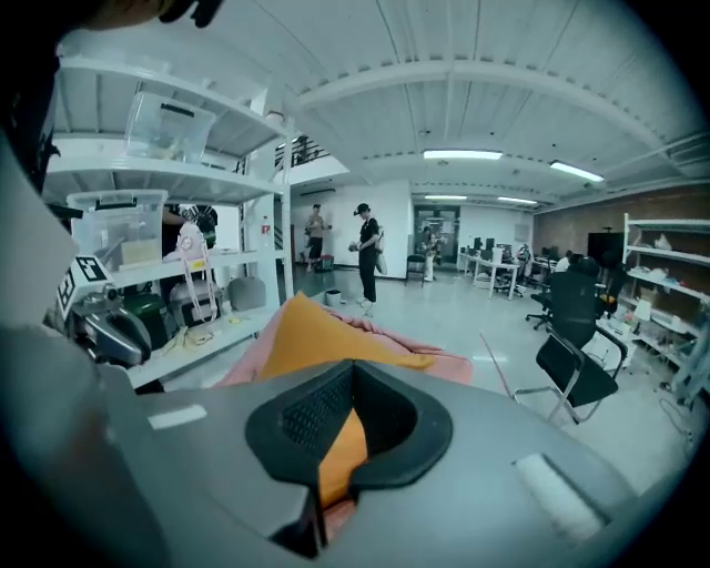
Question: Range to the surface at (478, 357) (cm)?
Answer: About 138.3 cm from the camera.

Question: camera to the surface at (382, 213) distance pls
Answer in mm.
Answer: Roughly 4271 mm from the viewpoint.

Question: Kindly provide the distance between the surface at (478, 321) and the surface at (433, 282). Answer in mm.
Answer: Approximately 2234 mm.

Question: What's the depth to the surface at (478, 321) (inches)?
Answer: About 83.4 in from the camera.

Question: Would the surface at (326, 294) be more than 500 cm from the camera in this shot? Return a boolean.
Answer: False

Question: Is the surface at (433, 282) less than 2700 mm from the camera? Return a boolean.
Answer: False

